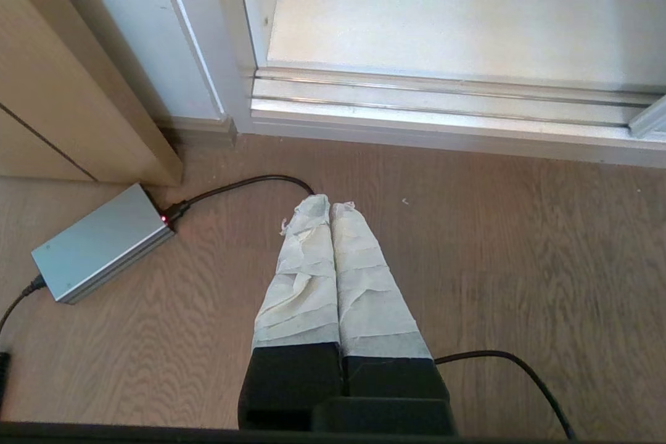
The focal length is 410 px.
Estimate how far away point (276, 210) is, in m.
0.73
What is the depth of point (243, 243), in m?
0.71
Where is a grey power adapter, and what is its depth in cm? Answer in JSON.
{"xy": [88, 253], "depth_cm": 66.3}
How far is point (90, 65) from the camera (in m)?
0.42
